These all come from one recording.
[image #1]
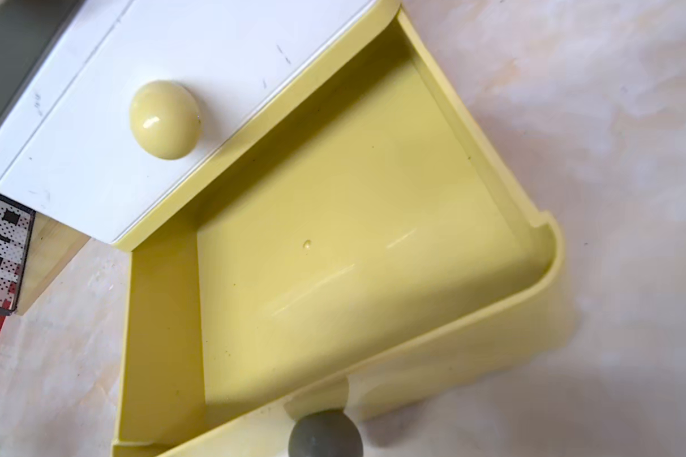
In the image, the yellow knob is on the left.
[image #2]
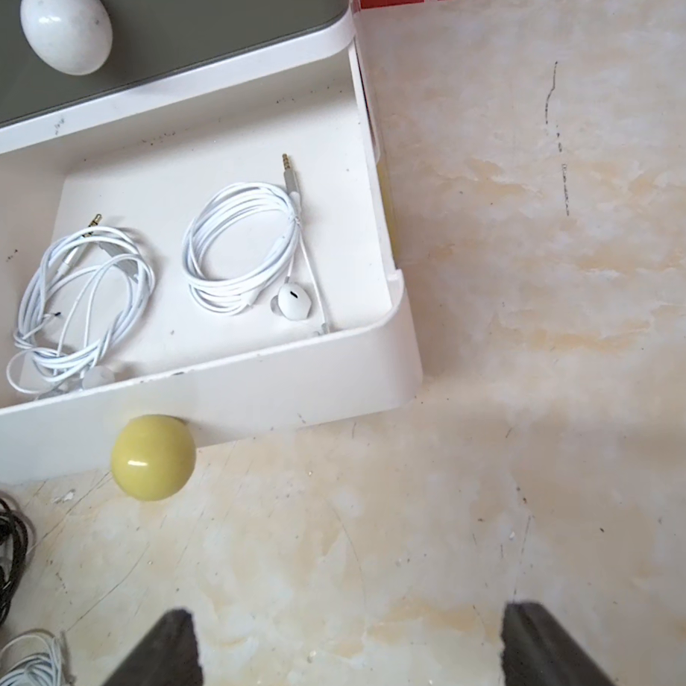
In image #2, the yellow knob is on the left.
